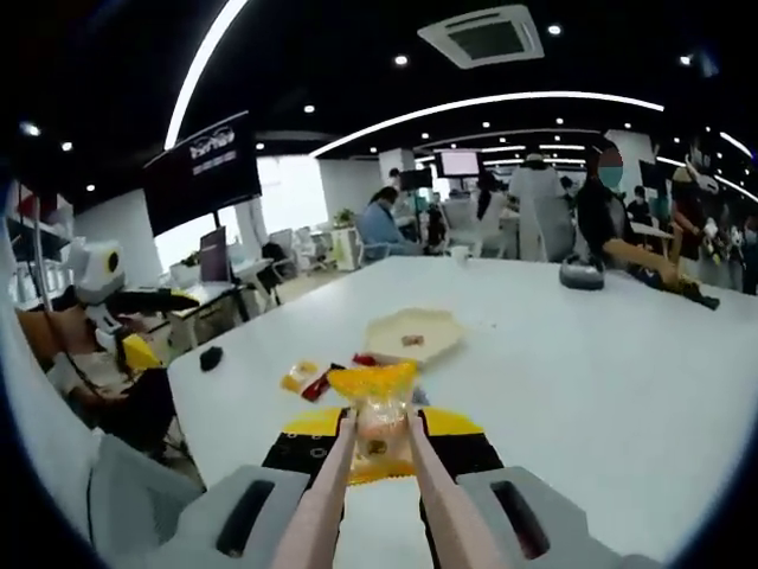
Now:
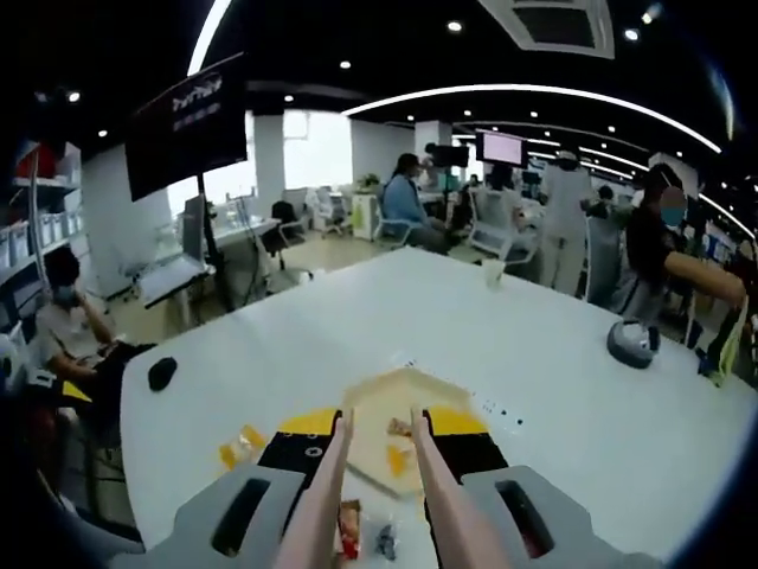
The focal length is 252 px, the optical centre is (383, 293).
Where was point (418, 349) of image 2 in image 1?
[413, 305]
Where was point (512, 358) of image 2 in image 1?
[482, 299]
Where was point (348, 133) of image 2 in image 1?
[318, 173]
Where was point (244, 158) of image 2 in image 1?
[260, 193]
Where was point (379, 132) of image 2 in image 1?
[346, 167]
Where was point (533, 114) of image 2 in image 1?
[485, 124]
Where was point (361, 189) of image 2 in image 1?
[338, 224]
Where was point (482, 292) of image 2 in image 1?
[455, 271]
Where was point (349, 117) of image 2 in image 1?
[317, 158]
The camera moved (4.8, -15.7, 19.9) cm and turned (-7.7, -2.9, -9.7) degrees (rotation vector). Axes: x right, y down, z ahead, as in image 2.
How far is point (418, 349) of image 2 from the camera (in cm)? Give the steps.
Match in image 1: (413, 305)
Lens distortion: small
Corrected for the turn = (413, 305) rotated by (7.7, 2.9, 9.7) degrees = (426, 277)
Shift in y = 277 − 349 = -72 px
Pixels from centre = 277 − 293 = -16 px
Depth = (focal length × move down − pixels from centre × move ahead) ÷ shift = (252 × (-15.7) − (-16) × 19.9) ÷ (-72) = (-3956.4 − (-318.4)) ÷ (-72) = -3638 ÷ (-72) = 50.5 cm
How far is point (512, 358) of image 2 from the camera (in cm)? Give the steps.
Match in image 1: (482, 299)
Lens distortion: too large to triangulate
Estimated depth ≈ 45.7 cm
